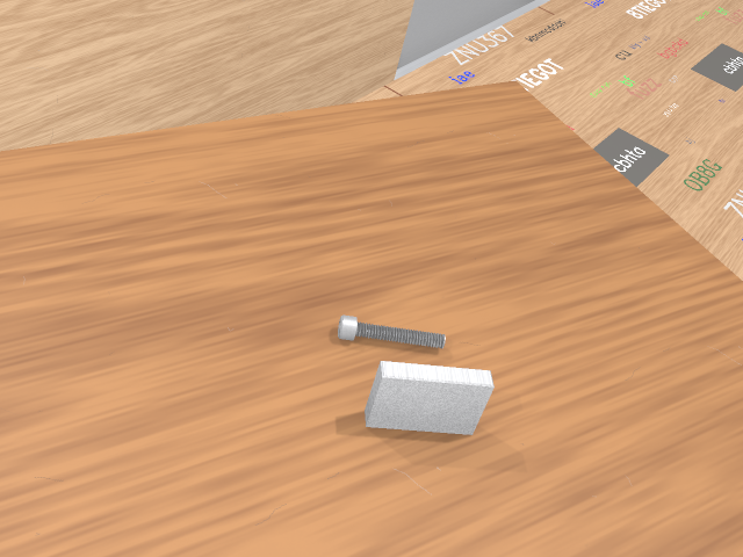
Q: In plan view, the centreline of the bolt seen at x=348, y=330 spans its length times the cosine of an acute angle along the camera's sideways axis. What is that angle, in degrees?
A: 1°
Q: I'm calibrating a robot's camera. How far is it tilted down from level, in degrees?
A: 41°
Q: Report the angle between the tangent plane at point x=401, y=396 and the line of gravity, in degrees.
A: 0°
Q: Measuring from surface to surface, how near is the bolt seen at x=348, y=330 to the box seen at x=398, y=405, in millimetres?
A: 42 millimetres
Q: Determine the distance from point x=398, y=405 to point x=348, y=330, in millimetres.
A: 58 millimetres
